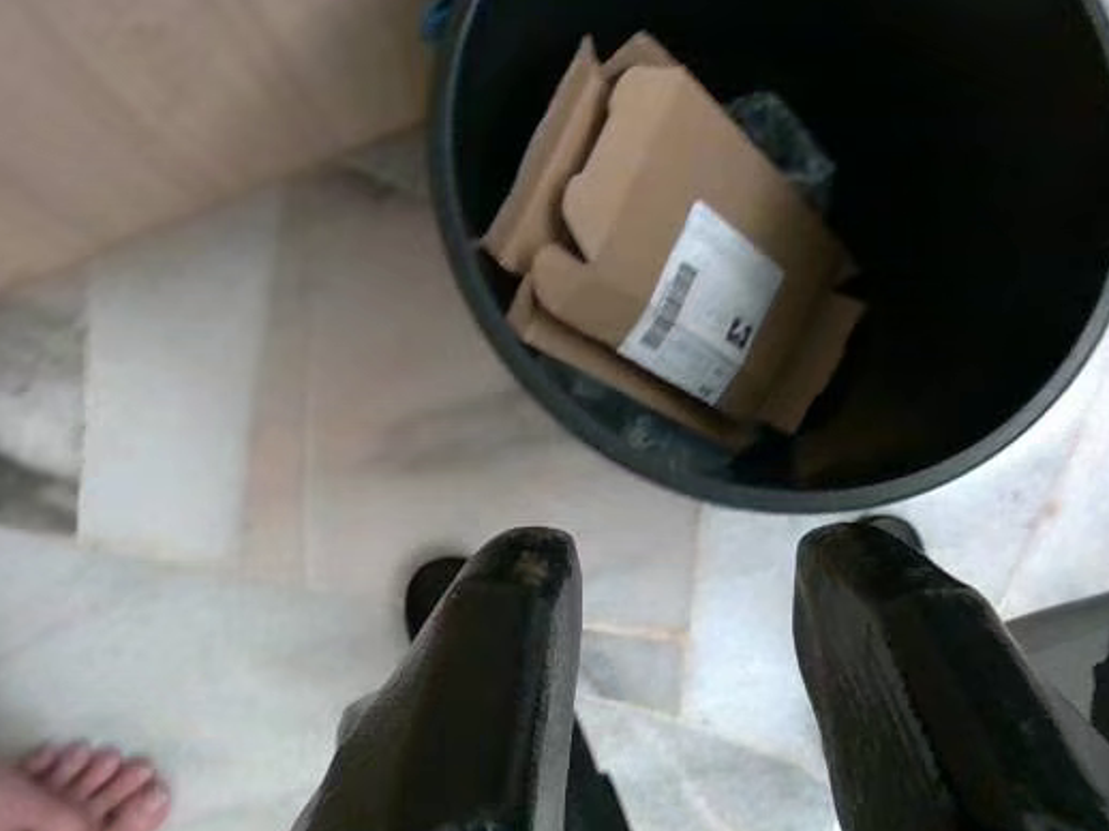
Operator: In the real world, how wide is the cardboard box @ [662, 243]? Answer in centimetres.
Robot: 15.1 cm
Operator: Camera-to-cardboard box @ [662, 243] range? Answer in centimetres.
Robot: 45.4 cm
